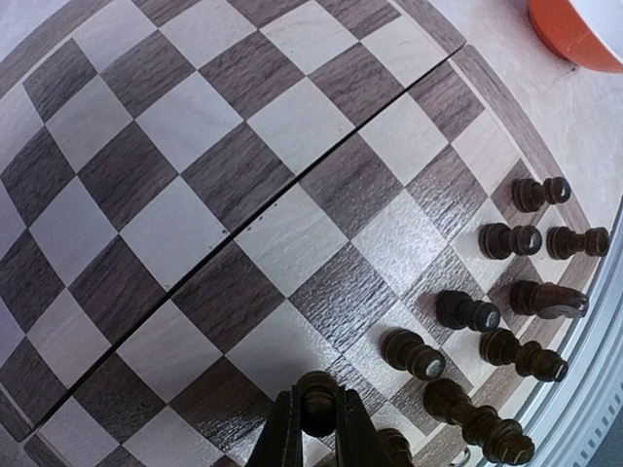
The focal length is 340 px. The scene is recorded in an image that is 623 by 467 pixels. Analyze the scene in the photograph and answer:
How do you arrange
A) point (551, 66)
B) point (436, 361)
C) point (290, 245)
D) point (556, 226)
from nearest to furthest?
point (436, 361) < point (290, 245) < point (556, 226) < point (551, 66)

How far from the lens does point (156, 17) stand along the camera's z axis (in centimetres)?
11.6

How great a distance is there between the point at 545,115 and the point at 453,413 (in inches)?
7.44

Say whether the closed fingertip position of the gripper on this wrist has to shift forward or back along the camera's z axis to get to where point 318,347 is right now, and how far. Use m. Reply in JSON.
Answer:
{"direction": "forward", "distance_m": 0.026}

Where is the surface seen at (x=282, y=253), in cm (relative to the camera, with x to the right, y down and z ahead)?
(-1.0, 0.7, 12.0)

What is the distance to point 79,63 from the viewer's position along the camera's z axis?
0.11 meters

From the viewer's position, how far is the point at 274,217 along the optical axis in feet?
0.39

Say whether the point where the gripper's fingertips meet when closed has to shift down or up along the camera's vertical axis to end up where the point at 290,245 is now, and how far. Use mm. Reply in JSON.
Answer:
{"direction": "up", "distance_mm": 47}

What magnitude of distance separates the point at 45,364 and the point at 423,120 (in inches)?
7.25

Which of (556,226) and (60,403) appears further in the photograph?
(556,226)

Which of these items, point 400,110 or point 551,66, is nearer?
point 400,110

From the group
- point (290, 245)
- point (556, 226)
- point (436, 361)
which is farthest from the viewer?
point (556, 226)

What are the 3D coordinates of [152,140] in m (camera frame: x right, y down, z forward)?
(-0.059, -0.034, 0.114)

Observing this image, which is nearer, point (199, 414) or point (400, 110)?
point (199, 414)

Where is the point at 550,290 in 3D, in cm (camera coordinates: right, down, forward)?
(9.6, 2.3, 11.5)

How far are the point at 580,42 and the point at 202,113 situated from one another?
0.23m

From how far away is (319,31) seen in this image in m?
0.13

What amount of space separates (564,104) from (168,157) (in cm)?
24.8

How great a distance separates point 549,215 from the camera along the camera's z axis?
145 millimetres

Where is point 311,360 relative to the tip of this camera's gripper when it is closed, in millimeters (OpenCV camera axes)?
(-2, -5, 26)

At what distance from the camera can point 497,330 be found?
13.0 cm

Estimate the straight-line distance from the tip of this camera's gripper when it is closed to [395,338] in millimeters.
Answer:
41

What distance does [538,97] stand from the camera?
180 mm

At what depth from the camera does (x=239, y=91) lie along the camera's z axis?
0.12 meters

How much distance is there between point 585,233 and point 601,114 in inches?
6.38

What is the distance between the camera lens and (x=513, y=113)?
0.14m

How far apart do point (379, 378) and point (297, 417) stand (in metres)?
0.06
